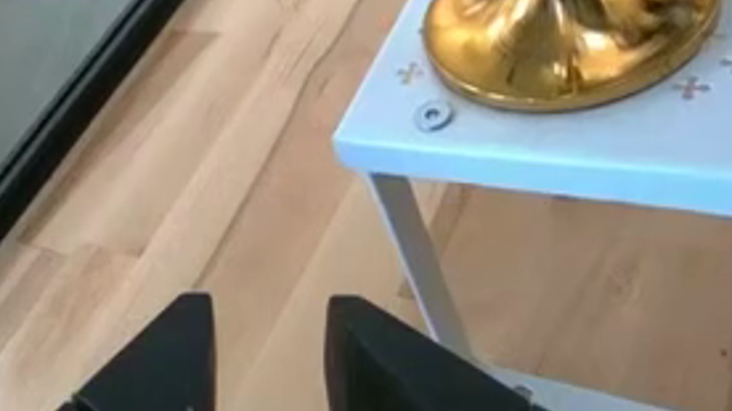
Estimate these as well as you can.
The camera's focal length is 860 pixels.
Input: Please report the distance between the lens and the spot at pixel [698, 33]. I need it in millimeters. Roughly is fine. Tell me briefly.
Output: About 202 mm.
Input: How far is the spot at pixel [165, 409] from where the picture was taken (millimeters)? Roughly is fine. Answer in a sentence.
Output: Its depth is about 72 mm.
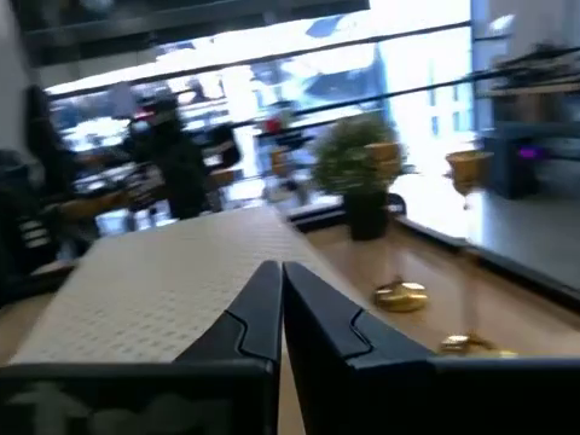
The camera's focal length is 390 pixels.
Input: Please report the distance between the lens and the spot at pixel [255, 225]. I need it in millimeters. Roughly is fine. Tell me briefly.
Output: About 408 mm.
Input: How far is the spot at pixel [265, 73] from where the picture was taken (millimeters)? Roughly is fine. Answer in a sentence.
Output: Its depth is about 3760 mm.
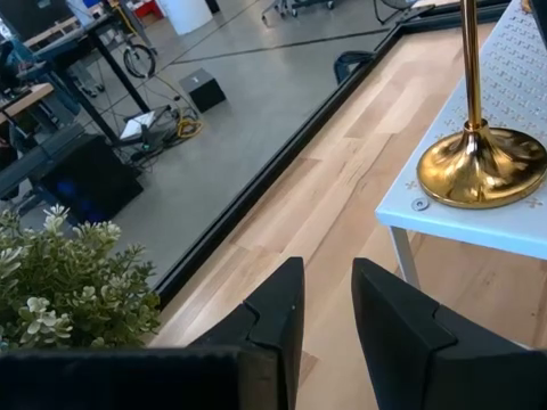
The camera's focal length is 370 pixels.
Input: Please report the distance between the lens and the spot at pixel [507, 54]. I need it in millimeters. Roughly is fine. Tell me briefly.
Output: About 279 mm.
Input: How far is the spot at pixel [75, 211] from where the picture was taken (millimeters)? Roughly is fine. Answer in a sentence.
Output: Its depth is about 2393 mm.
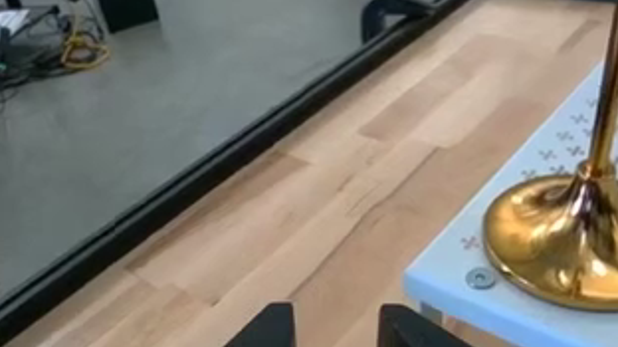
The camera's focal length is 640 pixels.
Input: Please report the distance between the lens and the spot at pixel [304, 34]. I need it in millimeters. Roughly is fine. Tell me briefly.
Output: About 2831 mm.
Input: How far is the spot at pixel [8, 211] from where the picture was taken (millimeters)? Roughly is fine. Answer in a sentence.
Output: Its depth is about 2061 mm.
